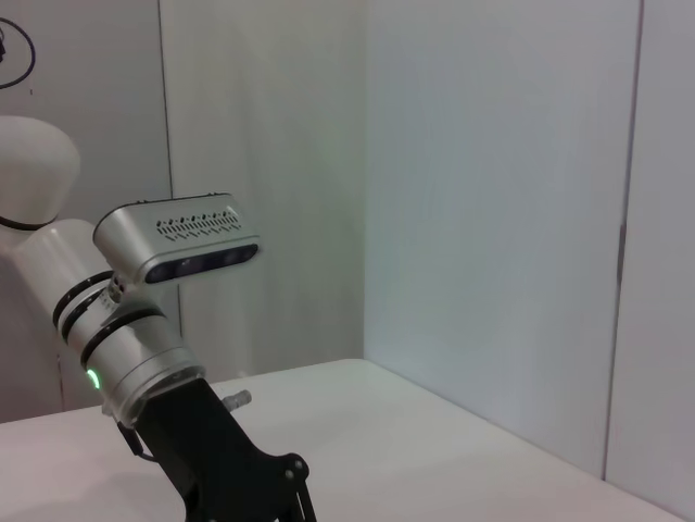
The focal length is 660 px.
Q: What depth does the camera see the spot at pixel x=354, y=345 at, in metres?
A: 1.21 metres, roughly.
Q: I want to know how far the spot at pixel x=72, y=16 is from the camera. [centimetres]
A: It's 162 centimetres away.
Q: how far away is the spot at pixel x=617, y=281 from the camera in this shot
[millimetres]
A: Roughly 548 millimetres.
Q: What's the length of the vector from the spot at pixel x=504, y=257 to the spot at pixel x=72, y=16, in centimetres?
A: Somewhere around 141 centimetres.
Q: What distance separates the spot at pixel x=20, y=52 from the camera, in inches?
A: About 61 inches from the camera.
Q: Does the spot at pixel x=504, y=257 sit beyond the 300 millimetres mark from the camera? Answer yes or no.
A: yes
